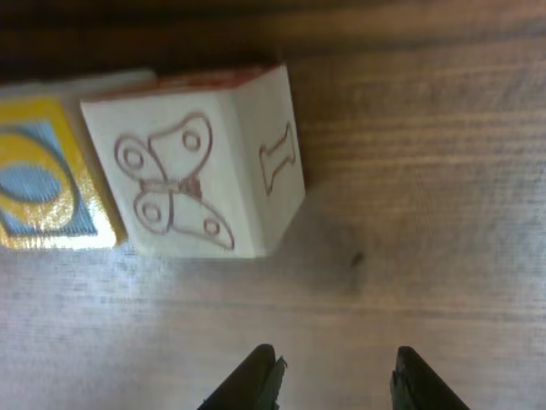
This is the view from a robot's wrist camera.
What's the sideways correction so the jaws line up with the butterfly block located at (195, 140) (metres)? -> left by 0.022 m
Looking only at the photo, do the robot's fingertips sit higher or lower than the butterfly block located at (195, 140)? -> lower
